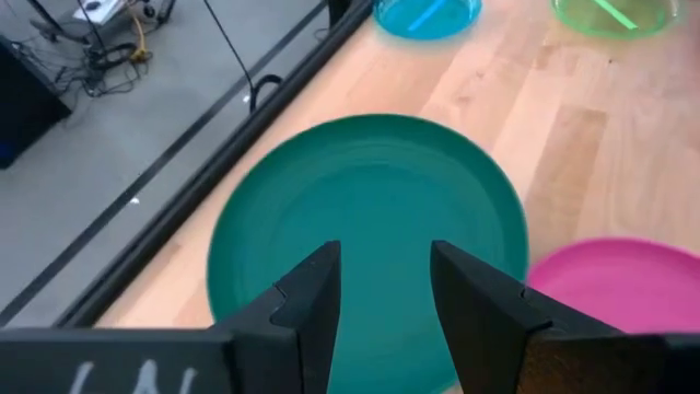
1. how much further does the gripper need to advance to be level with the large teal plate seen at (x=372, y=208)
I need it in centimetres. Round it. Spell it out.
twenty-one centimetres
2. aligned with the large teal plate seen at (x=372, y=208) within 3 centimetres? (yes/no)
no
